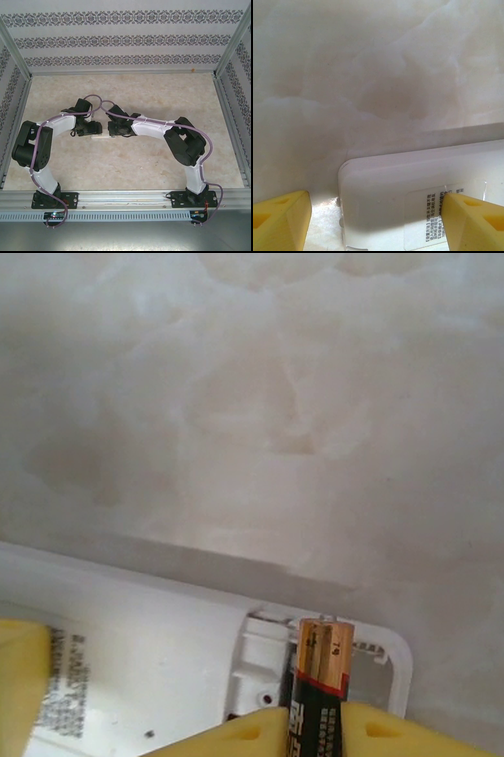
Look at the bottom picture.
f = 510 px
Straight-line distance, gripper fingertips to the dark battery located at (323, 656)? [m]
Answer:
The dark battery located at (323, 656) is 0.016 m away.
